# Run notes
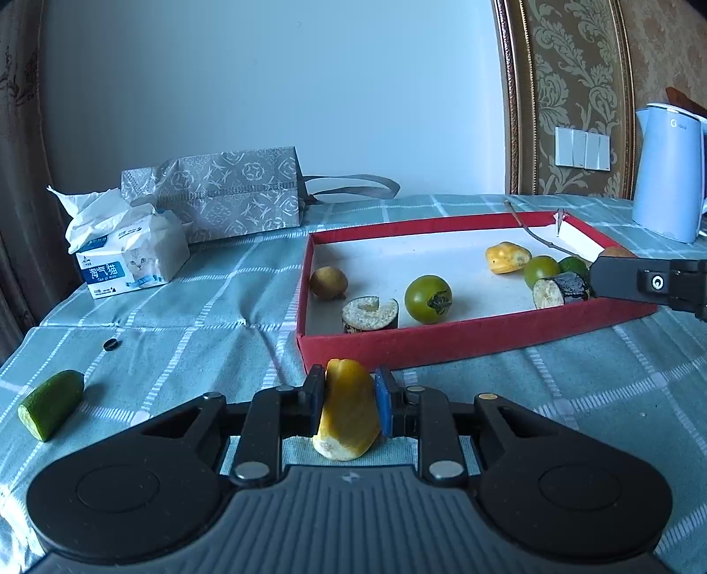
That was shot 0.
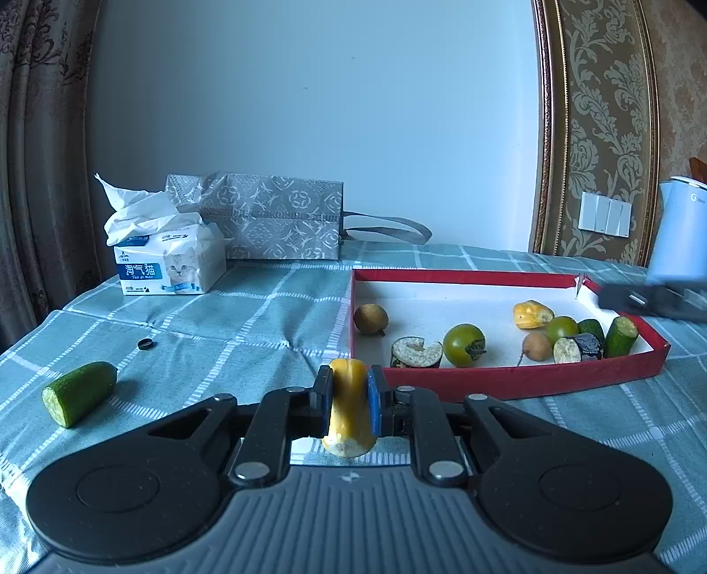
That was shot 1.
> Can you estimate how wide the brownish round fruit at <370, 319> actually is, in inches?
roughly 1.3 in
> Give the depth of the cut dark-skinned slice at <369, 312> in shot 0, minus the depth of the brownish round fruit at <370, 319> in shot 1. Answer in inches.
-3.5 in
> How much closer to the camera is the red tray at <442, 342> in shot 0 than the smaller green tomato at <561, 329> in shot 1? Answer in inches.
2.6 in
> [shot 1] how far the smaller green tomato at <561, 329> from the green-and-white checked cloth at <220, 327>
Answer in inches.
roughly 12.8 in
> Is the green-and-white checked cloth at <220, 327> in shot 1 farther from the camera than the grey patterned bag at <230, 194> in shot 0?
no
